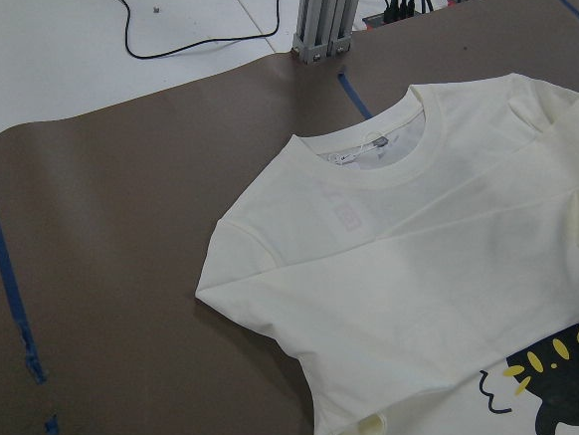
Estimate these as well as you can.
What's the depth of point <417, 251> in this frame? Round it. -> 0.45 m.
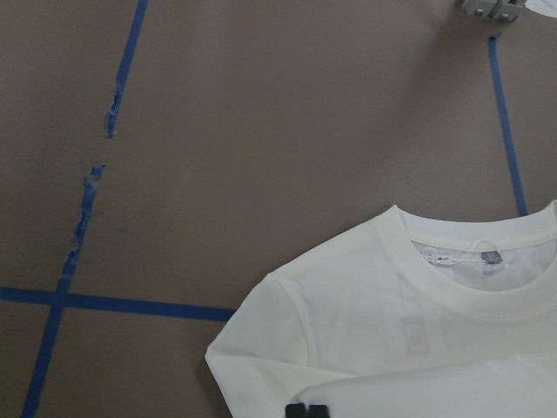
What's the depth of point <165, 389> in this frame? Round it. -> 0.29 m.
